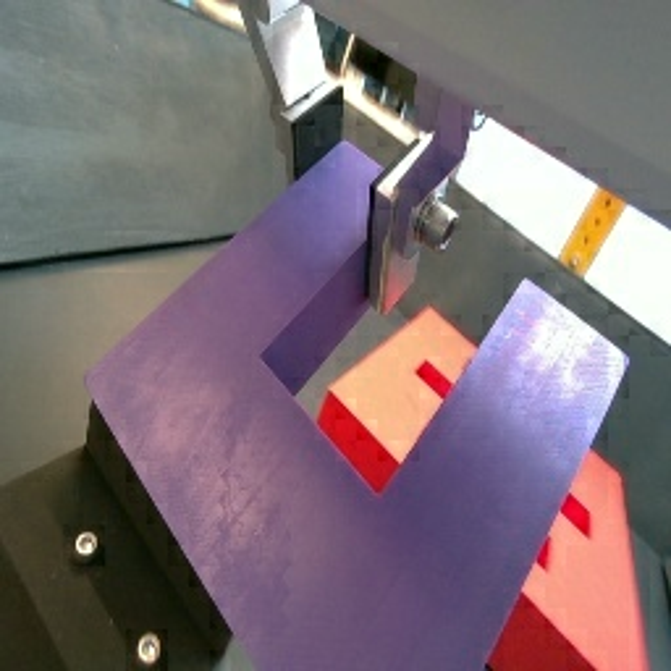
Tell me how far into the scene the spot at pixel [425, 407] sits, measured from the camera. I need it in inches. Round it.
From the viewpoint of this photo, the spot at pixel [425, 407] is 13 in away.
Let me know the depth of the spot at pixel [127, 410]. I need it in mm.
The z-distance from the camera to the spot at pixel [127, 410] is 100 mm.
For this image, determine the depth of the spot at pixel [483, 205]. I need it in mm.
The spot at pixel [483, 205] has a depth from the camera of 519 mm.
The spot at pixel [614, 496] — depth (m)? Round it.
The distance from the camera to the spot at pixel [614, 496] is 0.37 m.
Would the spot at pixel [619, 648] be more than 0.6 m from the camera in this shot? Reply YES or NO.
NO
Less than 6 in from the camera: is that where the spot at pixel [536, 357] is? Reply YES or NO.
YES
